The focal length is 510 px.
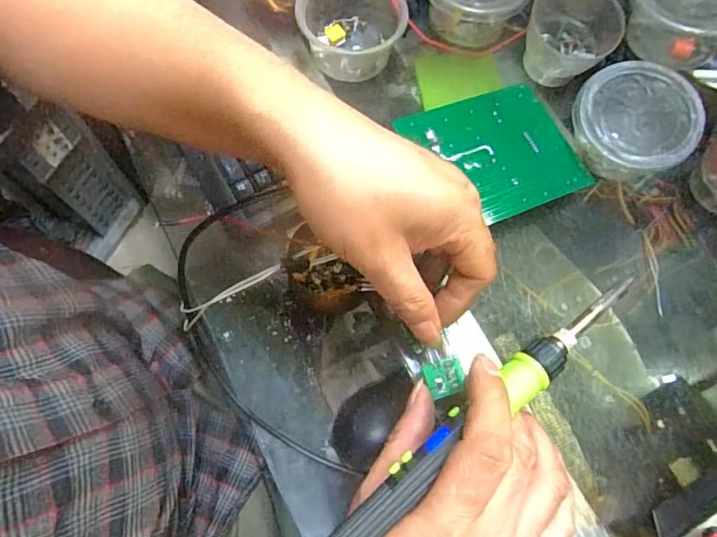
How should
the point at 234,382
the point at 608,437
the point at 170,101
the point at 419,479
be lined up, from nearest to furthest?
the point at 419,479 → the point at 170,101 → the point at 608,437 → the point at 234,382

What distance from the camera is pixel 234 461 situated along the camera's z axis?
47.0 cm

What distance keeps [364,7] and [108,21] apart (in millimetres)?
216

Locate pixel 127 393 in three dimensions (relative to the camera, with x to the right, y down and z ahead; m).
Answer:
(-0.158, 0.086, 0.349)

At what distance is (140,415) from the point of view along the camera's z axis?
0.348 meters

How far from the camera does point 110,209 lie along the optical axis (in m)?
1.161

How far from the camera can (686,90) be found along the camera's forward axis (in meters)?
0.340

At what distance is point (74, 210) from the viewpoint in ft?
3.532

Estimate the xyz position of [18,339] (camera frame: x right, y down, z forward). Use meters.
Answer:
(-0.201, 0.042, 0.300)

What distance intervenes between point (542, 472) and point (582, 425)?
0.069m

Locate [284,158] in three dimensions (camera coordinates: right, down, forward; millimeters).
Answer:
(-35, -53, 242)

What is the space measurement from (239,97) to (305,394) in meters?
0.264

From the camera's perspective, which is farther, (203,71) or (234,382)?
(234,382)

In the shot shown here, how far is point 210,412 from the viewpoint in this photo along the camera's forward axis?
0.481 metres

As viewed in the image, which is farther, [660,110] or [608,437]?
[660,110]

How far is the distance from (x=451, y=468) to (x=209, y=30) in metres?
0.244

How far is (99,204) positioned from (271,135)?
1.033 metres

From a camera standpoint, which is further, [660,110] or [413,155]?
[660,110]

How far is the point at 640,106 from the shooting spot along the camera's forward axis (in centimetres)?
34.5

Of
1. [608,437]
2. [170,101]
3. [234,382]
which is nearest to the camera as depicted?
[170,101]

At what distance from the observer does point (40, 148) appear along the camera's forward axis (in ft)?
2.841

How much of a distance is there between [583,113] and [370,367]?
0.833ft

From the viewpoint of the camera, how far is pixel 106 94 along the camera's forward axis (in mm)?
299
